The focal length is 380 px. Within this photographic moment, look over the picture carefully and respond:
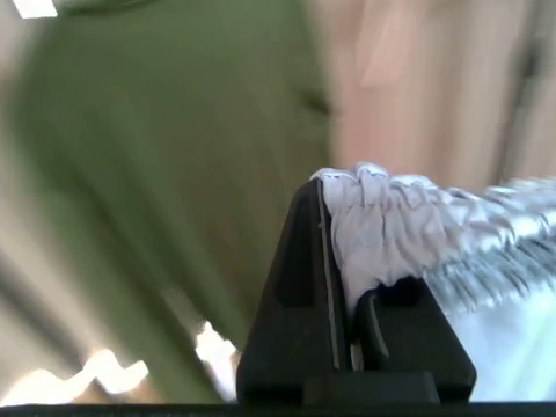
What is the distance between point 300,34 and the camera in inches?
17.40

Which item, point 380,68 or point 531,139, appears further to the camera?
point 531,139

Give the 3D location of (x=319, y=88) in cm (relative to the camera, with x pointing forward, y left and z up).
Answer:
(51.1, -5.5, 16.2)

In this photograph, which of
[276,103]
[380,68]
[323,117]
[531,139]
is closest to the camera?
[276,103]

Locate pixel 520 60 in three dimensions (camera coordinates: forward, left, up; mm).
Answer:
(769, -512, 313)

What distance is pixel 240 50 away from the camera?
358 mm

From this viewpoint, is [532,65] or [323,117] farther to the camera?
[532,65]

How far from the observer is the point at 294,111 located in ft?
1.54

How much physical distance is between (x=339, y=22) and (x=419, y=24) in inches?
6.04

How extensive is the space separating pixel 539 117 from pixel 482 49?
28.3 cm

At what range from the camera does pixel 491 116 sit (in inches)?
33.14

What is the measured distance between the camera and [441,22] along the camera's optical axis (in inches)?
27.15

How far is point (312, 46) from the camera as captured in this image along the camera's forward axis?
474 millimetres

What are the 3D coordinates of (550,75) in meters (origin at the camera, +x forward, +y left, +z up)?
(0.810, -0.611, 0.297)

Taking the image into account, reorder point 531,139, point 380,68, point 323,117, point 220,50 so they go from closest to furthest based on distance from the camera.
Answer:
1. point 220,50
2. point 323,117
3. point 380,68
4. point 531,139

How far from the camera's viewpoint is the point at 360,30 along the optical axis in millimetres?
681

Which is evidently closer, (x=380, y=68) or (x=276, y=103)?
(x=276, y=103)

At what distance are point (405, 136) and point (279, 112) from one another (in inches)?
19.04

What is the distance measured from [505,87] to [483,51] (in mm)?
119

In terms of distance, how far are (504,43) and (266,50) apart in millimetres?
605

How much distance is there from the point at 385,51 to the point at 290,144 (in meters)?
0.37

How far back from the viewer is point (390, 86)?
754mm

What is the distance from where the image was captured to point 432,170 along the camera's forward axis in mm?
906
